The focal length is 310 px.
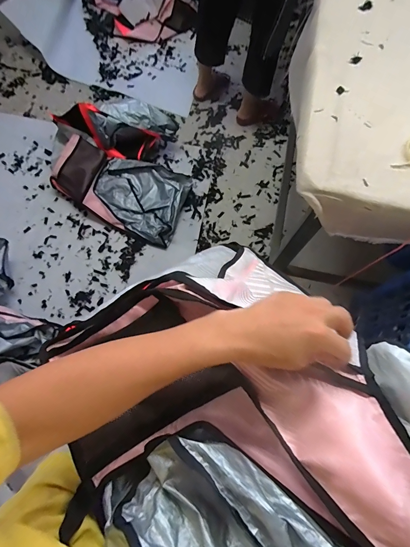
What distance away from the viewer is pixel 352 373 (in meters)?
0.39

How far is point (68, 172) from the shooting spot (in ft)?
4.04

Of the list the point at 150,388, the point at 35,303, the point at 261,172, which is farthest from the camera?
the point at 261,172

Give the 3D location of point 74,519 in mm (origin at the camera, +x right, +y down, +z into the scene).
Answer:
(-158, 297, 371)

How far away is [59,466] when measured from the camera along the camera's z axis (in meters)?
0.42

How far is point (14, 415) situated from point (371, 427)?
372 millimetres

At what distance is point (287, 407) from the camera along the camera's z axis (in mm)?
376

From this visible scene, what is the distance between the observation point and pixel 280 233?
107.1 centimetres

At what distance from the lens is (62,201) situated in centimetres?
128.8

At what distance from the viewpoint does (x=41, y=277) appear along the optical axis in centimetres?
118.0

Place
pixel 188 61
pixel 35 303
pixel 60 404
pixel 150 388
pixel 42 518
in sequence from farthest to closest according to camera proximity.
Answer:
pixel 188 61 > pixel 35 303 > pixel 42 518 > pixel 150 388 > pixel 60 404

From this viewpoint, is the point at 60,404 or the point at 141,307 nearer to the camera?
the point at 60,404

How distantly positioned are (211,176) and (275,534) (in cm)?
127.0

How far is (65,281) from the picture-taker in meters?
1.19

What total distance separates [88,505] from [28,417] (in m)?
0.18

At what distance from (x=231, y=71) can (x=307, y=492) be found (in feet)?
5.87

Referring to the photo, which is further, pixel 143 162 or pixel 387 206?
pixel 143 162

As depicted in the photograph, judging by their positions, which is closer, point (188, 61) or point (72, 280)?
point (72, 280)

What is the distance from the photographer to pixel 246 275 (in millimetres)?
549

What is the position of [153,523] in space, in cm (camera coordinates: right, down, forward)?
(-5.4, 26.3, 32.1)

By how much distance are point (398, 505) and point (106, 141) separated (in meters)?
1.36

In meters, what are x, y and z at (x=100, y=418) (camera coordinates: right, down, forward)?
(-0.109, 0.150, 0.318)

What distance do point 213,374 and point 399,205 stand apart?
0.40 metres
